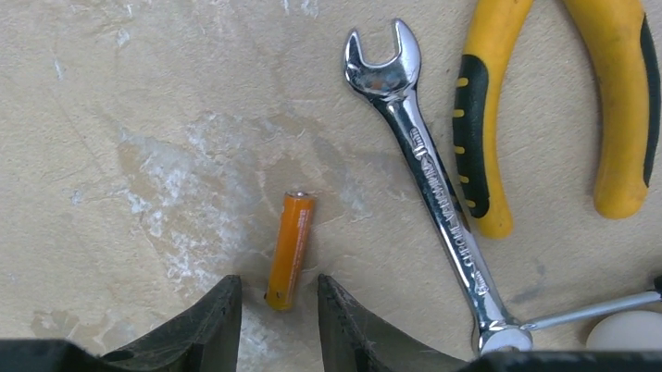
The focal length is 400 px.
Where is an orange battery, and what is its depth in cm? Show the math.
Position in the image: (298, 202)
Opposite edges: (278, 309), (301, 192)
Apparent size = sqrt((301 - 278)**2 + (309 - 192)**2) = 119 px
True size ~ 4.5 cm
Distance from the camera = focal length * true size / apparent size = 400 * 4.5 / 119 = 15.1 cm
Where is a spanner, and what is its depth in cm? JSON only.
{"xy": [382, 81], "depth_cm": 12.6}
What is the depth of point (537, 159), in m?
0.136
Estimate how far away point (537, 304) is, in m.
0.150
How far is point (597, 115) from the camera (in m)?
0.130
